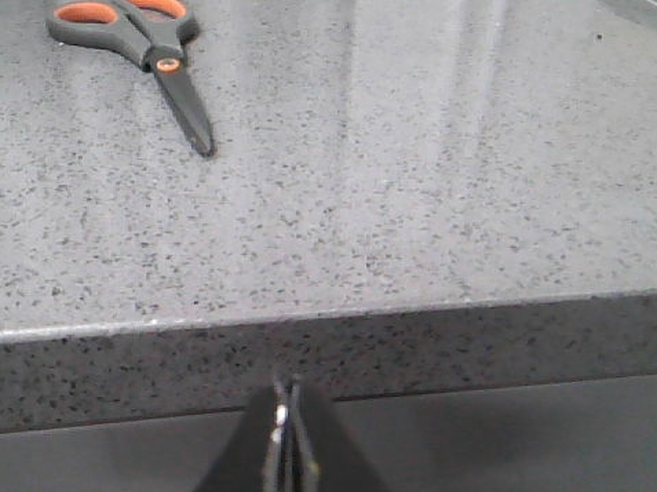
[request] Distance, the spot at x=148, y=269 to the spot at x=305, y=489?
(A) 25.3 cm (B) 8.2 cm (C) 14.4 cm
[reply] (C)
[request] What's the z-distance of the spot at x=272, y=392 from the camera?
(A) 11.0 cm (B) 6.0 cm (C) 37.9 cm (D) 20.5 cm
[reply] (A)
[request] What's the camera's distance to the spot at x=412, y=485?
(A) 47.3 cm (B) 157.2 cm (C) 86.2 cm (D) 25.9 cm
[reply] (D)
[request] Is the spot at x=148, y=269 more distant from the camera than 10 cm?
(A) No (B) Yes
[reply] (B)
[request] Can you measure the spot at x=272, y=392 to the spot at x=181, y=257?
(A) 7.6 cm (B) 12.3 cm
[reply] (B)
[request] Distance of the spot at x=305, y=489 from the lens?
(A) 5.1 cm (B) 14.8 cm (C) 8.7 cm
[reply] (C)
